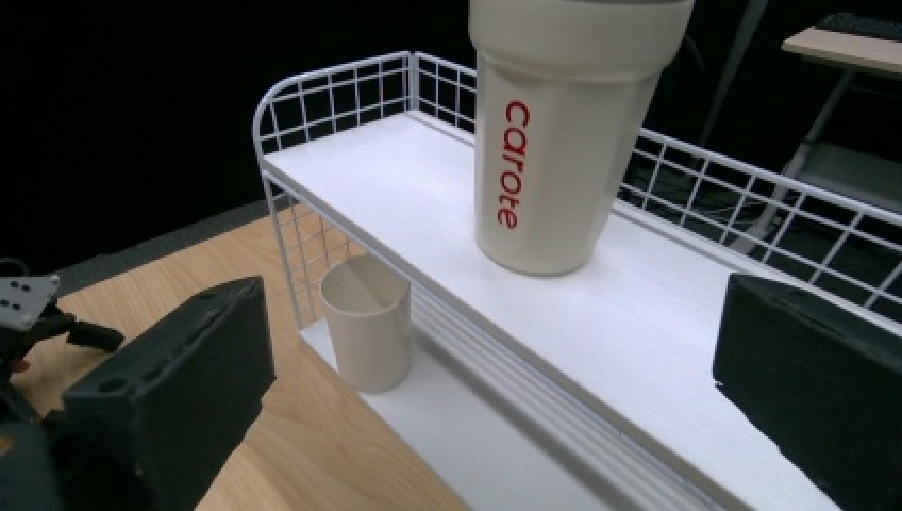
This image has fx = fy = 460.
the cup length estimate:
11.5cm
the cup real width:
6.2cm
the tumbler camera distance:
19.1cm
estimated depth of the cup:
34.2cm
